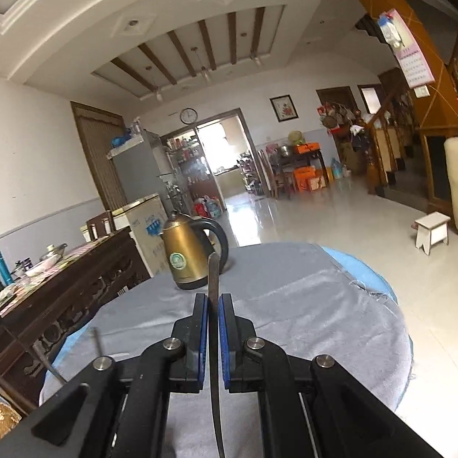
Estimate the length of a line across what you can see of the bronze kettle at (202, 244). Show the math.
Actual size: about 19.1 cm
Endpoints: (166, 255), (226, 237)
Size in pixels = sqrt((226 - 166)^2 + (255 - 237)^2) = 63 px
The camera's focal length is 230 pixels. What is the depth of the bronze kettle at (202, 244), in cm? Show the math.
Depth = focal length * actual size / size in pixels = 230 * 19.1 / 63 = 69.7 cm
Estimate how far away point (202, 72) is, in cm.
261.9
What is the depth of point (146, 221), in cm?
225.6
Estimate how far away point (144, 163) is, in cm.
297.6
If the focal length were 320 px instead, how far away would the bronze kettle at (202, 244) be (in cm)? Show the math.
Depth = focal length * actual size / size in pixels = 320 * 19.1 / 63 = 97.0 cm
